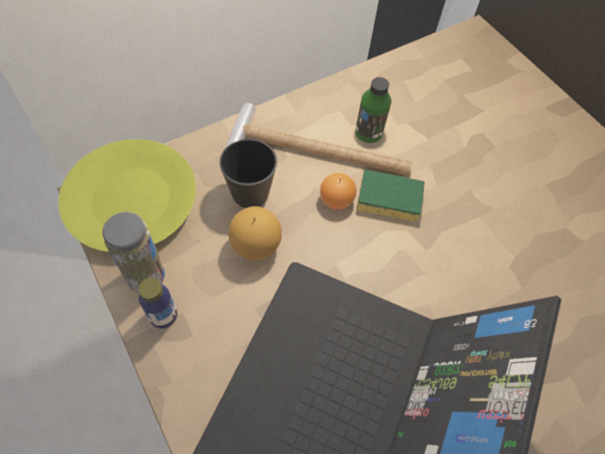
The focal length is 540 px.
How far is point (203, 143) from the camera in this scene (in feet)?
3.181

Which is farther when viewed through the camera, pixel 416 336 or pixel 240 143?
pixel 240 143

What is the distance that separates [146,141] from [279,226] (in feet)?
0.993

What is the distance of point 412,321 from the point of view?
80.5 cm

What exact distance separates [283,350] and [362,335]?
11.8cm

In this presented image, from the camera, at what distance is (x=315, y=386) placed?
74.8 centimetres

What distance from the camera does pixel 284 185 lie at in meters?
0.932

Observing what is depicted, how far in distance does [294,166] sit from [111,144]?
32.4cm

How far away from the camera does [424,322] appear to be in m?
0.805

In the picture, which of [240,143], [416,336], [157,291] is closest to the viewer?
[157,291]

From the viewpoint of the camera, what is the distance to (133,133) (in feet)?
4.602

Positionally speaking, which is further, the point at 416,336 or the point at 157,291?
the point at 416,336

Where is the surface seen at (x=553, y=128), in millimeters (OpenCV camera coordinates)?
(470, -185, 1025)

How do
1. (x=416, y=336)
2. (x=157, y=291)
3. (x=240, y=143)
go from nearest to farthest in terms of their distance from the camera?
(x=157, y=291)
(x=416, y=336)
(x=240, y=143)

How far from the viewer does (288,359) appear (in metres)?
0.766

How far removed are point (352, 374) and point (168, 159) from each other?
474 mm

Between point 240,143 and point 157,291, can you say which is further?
point 240,143

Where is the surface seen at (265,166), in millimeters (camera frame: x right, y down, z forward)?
(-63, -102, 896)

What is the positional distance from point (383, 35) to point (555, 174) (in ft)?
4.325

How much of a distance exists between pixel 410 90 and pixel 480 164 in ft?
0.678

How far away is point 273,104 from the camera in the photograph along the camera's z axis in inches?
40.31

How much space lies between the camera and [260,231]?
2.620 ft

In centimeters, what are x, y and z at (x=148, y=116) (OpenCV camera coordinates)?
(-39.9, -28.7, 138.4)
